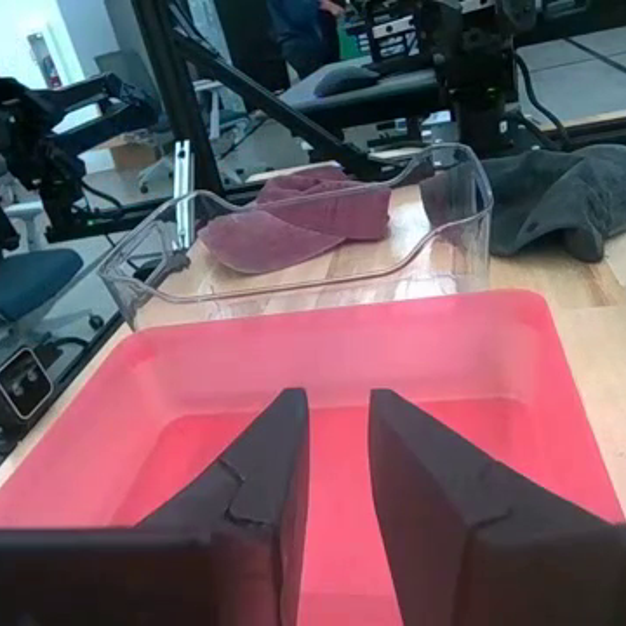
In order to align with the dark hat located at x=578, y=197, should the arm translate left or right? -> Right.
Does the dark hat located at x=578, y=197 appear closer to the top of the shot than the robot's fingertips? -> Yes.
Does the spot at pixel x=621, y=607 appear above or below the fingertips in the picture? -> Below.
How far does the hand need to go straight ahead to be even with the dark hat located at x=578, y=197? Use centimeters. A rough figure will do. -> Around 37 cm.
